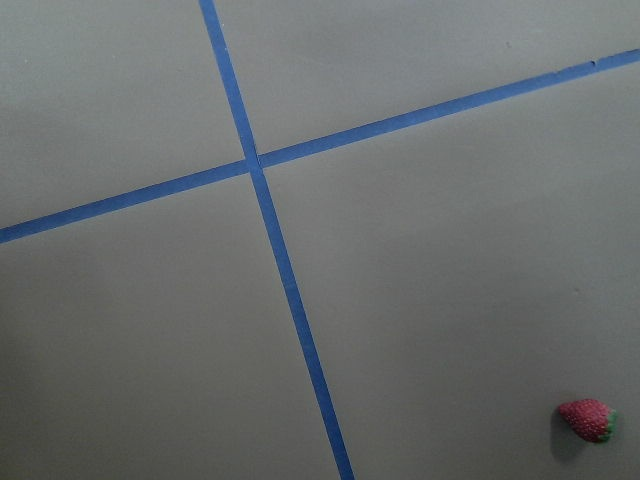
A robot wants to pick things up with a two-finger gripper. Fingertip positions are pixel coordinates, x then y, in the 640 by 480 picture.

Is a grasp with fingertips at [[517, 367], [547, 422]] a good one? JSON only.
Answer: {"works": false, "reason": "misses"}

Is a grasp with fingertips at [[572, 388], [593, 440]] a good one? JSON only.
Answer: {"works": true}

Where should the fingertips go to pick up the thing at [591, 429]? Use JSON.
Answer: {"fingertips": [[539, 433], [625, 395]]}

